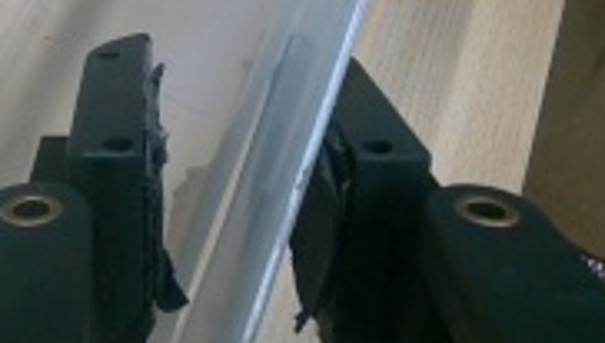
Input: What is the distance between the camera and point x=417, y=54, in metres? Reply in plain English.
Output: The camera sees point x=417, y=54 at a depth of 0.209 m.
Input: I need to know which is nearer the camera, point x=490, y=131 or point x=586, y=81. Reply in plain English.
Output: Comparing how far point x=490, y=131 and point x=586, y=81 are from the camera, the nearer is point x=490, y=131.
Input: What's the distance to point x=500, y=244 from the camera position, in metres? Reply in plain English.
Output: Measured from the camera, point x=500, y=244 is 0.075 m away.
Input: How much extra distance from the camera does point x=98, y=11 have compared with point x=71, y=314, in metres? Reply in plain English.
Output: The front-to-back separation from point x=71, y=314 back to point x=98, y=11 is 0.112 m.
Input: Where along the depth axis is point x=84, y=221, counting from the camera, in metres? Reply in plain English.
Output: The distance between the lens and point x=84, y=221 is 0.073 m.
